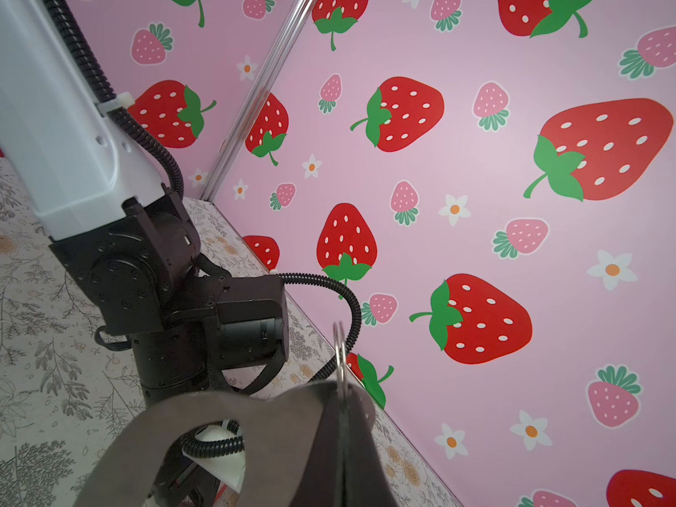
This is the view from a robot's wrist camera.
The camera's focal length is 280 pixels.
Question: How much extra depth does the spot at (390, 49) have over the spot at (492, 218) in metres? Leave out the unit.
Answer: 0.118

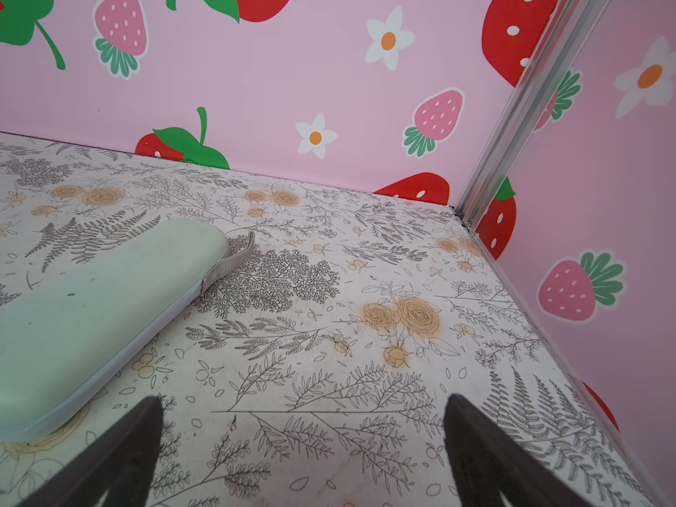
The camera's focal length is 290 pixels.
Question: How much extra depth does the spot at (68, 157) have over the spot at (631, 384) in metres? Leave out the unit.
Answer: 0.058

